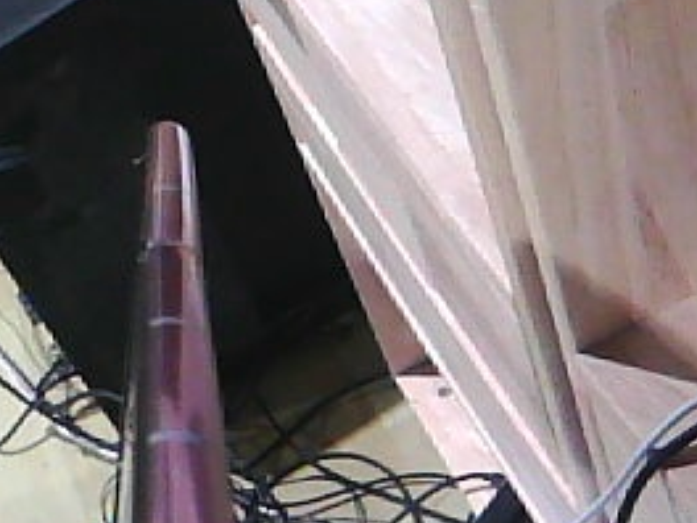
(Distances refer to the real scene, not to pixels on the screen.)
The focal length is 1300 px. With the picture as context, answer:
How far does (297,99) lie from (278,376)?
0.644m

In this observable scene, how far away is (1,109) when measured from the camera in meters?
1.240

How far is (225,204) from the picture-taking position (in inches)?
56.50

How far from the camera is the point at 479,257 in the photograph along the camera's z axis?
598mm

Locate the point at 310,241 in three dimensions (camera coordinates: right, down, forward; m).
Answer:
(-0.043, -0.022, 1.527)

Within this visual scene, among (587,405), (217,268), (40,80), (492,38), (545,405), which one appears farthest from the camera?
(217,268)

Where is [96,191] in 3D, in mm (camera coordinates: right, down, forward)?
(-259, -73, 1342)

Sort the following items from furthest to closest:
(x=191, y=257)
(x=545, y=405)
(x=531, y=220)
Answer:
(x=545, y=405)
(x=531, y=220)
(x=191, y=257)

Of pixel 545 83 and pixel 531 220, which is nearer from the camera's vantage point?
pixel 545 83

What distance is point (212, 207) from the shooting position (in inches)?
56.20

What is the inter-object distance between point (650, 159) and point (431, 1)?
0.100 meters

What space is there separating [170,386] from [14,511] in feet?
5.063

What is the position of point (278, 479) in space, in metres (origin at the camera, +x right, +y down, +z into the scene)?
(-0.078, 0.253, 1.506)

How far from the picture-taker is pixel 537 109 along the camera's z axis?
1.492 ft

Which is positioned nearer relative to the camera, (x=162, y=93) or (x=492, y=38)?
(x=492, y=38)

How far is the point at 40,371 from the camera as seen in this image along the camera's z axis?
5.762ft

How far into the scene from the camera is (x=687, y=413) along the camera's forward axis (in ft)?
1.668

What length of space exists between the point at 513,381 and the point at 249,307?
2.881 ft

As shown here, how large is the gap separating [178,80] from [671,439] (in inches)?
35.44

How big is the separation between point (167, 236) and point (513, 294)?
405 mm

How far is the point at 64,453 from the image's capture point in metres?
1.642

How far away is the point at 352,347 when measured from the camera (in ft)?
5.282
